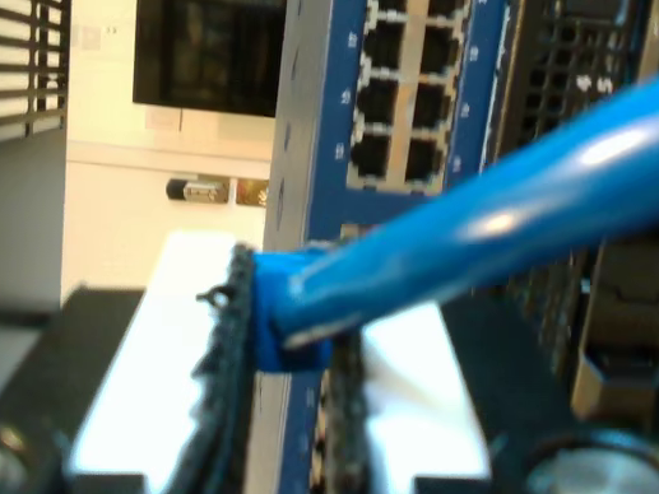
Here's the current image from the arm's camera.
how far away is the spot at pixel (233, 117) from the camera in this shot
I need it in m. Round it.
2.61 m.
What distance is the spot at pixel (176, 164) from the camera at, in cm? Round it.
262 cm.
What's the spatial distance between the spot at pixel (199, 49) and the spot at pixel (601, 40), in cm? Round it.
239 cm.
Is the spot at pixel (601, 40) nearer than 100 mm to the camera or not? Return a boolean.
False
